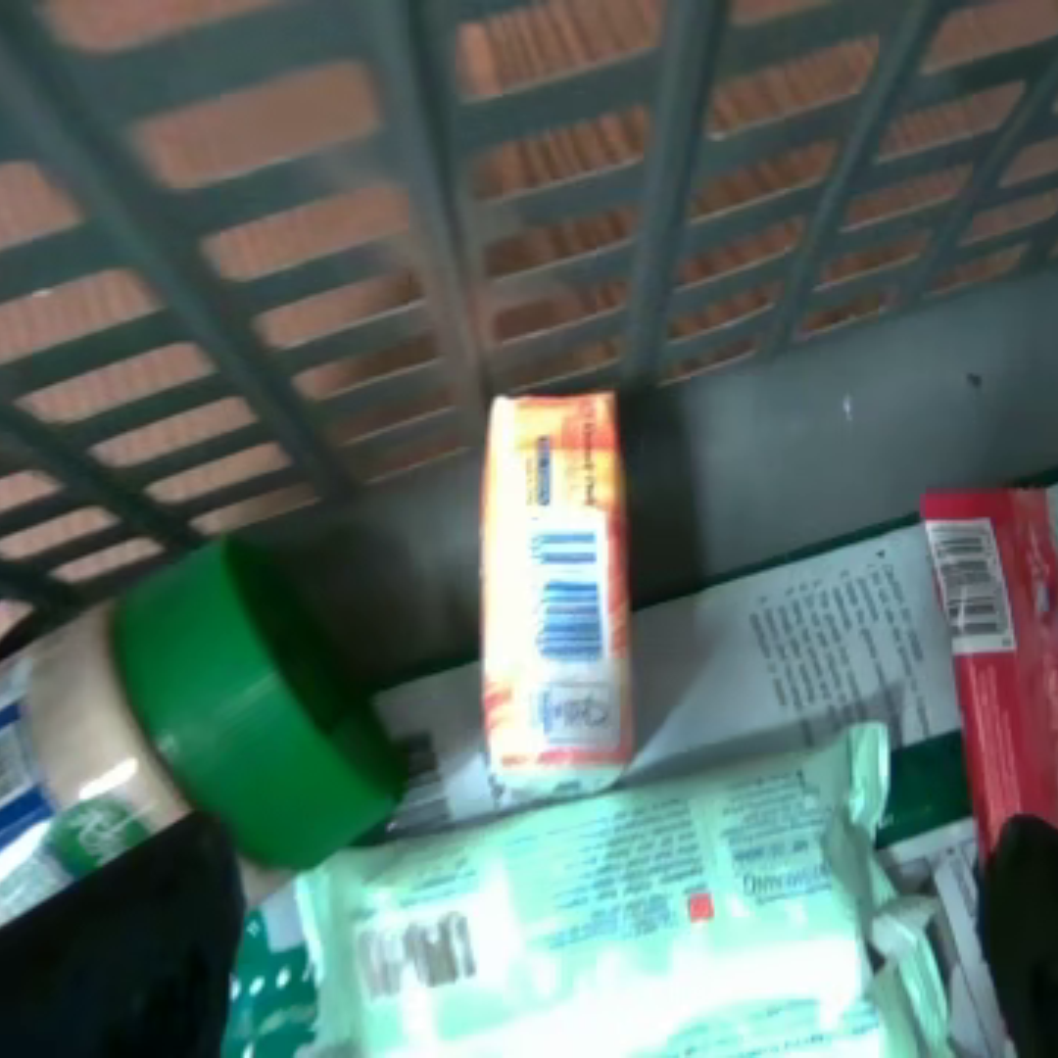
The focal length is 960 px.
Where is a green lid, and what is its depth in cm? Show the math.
Pixel: (260, 724)
Edge pixels: (164, 571), (339, 846)
Apparent span = √((339 − 164)² + (846 − 571)²) = 326 px
Real span ≈ 6.0 cm
Distance from the camera = focal length × real span / apparent span = 960 × 6.0 / 326 = 17.7 cm
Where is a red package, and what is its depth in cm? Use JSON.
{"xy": [991, 530], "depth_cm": 23.0}
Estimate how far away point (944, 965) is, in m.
0.212
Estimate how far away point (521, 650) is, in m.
0.174
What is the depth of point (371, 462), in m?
0.210
